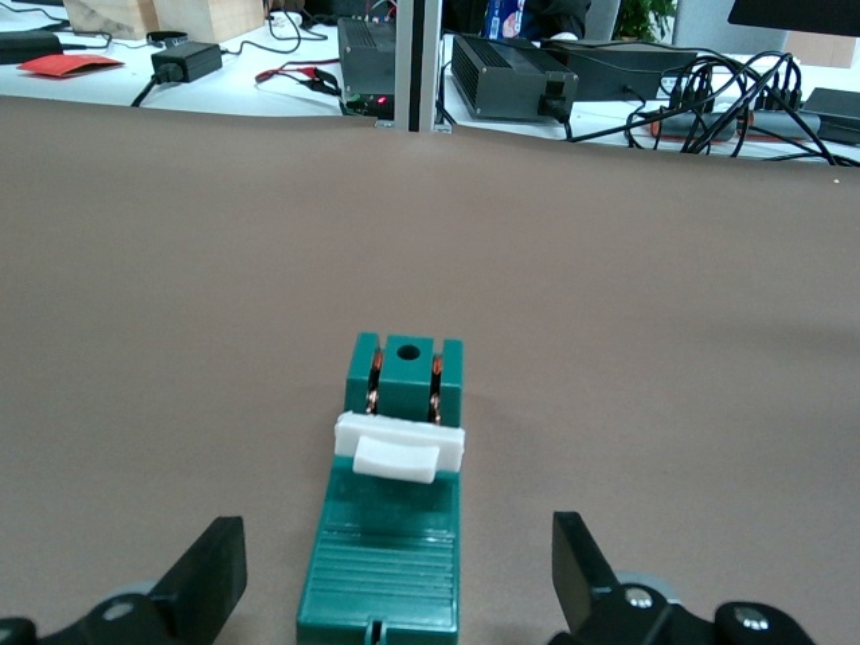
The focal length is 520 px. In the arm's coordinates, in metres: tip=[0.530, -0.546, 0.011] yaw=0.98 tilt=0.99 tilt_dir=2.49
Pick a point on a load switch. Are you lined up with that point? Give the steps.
Load switch: at (391, 539)
Going straight down, the gripper lands at: (401, 525)
Error right in the picture ~ -0.002 m
Error up in the picture ~ -0.012 m
Picture right, in the arm's axes = (cos(yaw), sin(yaw)) = (cos(0.98), sin(0.98)) = (0.557, 0.830)
Picture up, in the arm's axes = (-sin(yaw), cos(yaw)) = (-0.830, 0.557)
Move = error right * picture right + error up * picture up = -0.002 * (0.557, 0.830) + (-0.012) * (-0.830, 0.557) = (0.009, -0.008) m
Target = tip + move = (0.530, -0.546) + (0.009, -0.008) = (0.539, -0.554) m
Distance to move = sqrt(0.009**2 + (-0.008)**2) = 0.012 m
Lined up (within 0.02 m)? 0.012 < 0.02, so yes
